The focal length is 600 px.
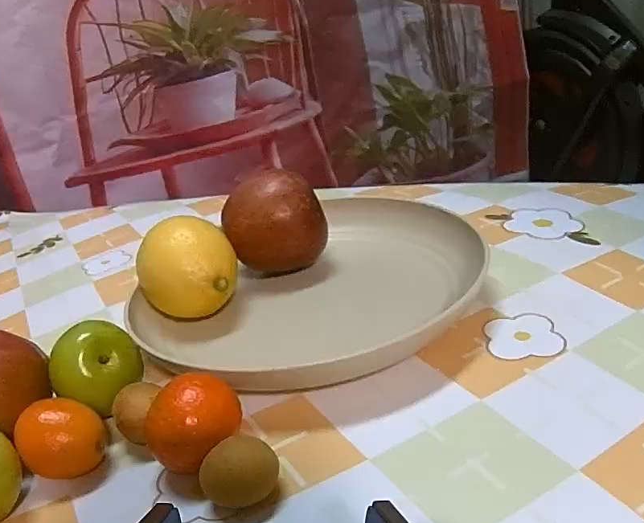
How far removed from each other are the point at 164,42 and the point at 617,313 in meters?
0.844

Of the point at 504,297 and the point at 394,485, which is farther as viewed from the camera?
the point at 504,297

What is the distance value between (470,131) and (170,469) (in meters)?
1.138

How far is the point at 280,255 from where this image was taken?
34.0 centimetres

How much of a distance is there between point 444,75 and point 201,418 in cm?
109.2

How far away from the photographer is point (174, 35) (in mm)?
920

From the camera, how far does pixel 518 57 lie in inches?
48.06

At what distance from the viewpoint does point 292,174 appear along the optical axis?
0.350 m

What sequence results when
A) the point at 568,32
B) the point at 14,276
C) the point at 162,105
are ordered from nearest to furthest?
the point at 14,276 → the point at 162,105 → the point at 568,32

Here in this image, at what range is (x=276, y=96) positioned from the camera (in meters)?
1.036

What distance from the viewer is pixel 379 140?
1156 millimetres

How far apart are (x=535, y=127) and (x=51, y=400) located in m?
1.334

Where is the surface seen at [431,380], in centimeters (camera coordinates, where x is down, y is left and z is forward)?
(5.1, -4.8, 25.7)

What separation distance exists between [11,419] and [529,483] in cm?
21.5

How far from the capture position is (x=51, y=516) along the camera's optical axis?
212mm

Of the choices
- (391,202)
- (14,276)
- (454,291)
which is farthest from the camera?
(14,276)

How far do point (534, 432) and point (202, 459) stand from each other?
128 millimetres

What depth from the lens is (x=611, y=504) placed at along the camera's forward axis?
176 mm

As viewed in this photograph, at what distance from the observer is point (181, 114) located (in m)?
0.969

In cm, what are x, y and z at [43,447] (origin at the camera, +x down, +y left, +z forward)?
(7.3, 11.4, 21.8)

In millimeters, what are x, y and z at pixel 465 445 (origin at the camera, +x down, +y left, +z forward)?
(68, -56, 216)

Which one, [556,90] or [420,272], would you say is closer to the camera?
[420,272]

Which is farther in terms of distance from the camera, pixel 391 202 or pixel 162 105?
pixel 162 105
